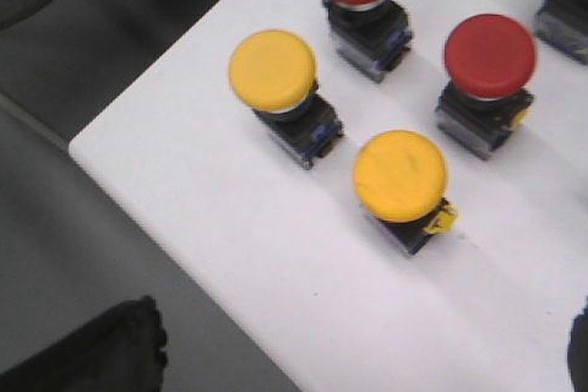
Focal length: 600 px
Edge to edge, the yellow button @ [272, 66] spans 3.8 cm.
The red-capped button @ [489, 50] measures 3.9 cm across.
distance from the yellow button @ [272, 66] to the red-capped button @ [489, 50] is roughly 9.4 cm
